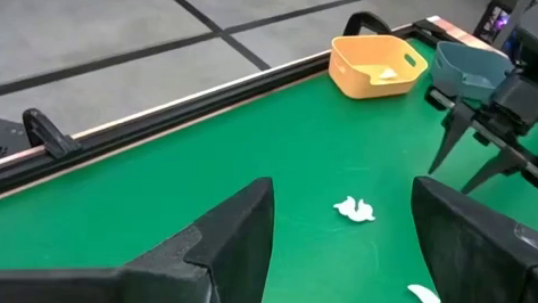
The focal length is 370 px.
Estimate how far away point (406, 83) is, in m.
0.617
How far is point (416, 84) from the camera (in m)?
0.683
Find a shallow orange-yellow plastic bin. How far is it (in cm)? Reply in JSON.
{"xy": [378, 65], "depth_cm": 68.3}
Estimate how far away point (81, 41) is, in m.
1.870
